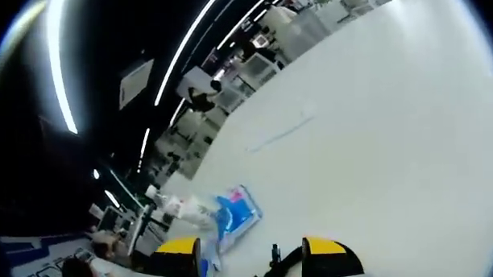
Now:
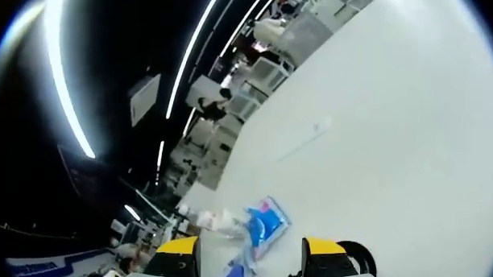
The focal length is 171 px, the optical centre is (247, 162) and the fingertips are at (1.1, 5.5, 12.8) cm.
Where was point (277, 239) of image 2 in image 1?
[245, 232]
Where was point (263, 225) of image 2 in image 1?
[231, 215]
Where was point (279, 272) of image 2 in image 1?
[245, 269]
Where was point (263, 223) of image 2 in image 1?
[232, 213]
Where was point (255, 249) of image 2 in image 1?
[220, 241]
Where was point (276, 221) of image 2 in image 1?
[246, 212]
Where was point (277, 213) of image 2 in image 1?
[248, 204]
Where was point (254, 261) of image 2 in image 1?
[218, 255]
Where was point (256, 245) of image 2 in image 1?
[221, 237]
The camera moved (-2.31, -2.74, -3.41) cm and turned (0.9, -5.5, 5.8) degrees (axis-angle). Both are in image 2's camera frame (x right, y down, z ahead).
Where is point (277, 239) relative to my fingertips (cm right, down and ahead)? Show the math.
In image 1: (245, 232)
Lens distortion: small
With the camera's turn undone = (245, 232) rotated by (-0.9, 5.5, -5.8) degrees = (269, 235)
Parallax in x = 269 − 277 = -8 px, too small to triangulate
Depth ≈ 31.5 cm
Right of the camera ≈ 6.0 cm
Down from the camera ≈ 15.5 cm
From the fingertips = (right, down, depth) − fingertips = (6.0, 15.5, 31.5) − (1.1, 5.5, 12.8) = (4.9, 10.0, 18.7) cm
If I closed now, would that point be between the fingertips? no
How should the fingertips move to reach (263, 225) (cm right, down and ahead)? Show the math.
In image 1: (231, 215)
Lens distortion: too large to triangulate
Depth ≈ 33.9 cm
Right of the camera ≈ 3.4 cm
Down from the camera ≈ 13.2 cm
From the fingertips = (right, down, depth) − fingertips = (3.4, 13.2, 33.9) − (1.1, 5.5, 12.8) = (2.3, 7.7, 21.1) cm
If I closed now, would that point be between the fingertips? no
